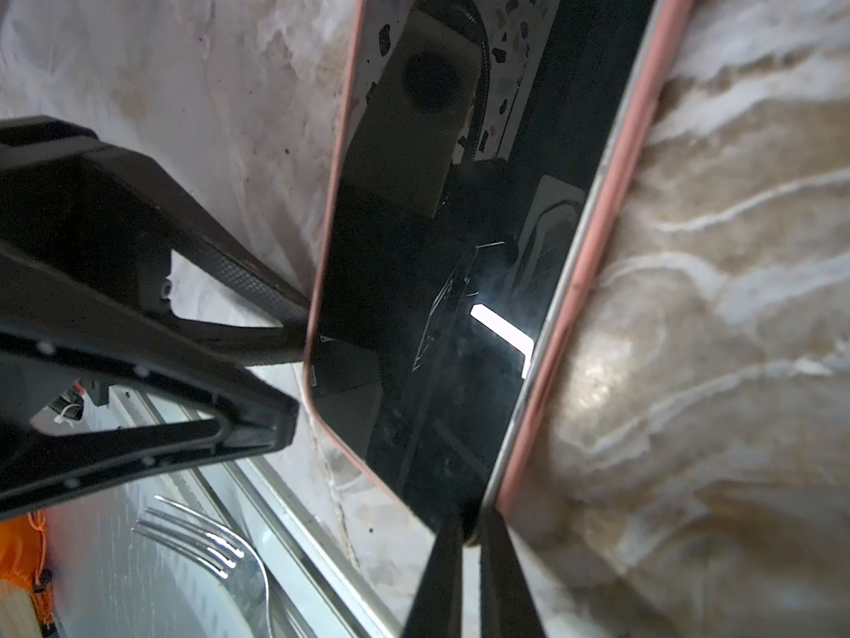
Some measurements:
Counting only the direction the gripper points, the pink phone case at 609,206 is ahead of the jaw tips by 0.013 meters.
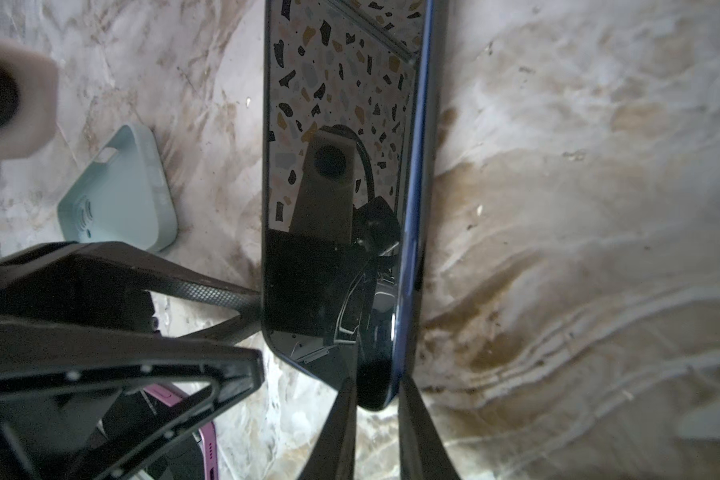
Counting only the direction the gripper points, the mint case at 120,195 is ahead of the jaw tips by 0.128 meters.
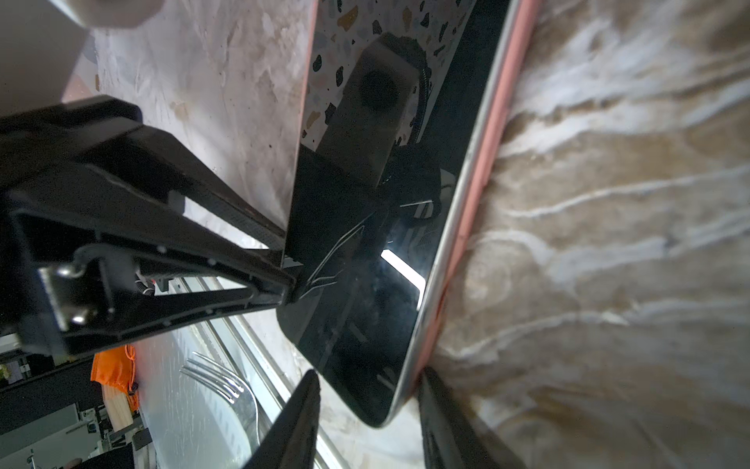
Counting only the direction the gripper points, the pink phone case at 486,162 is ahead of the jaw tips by 0.009 meters.
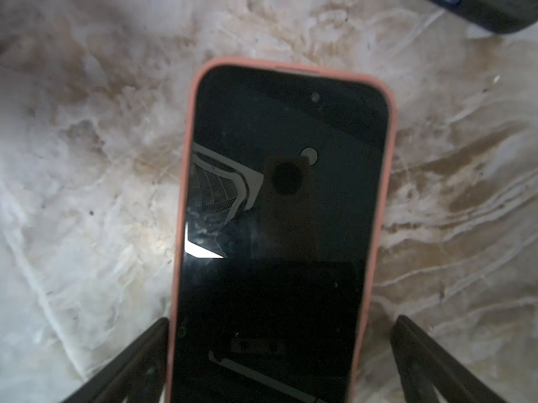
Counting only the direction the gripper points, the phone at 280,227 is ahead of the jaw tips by 0.010 meters.
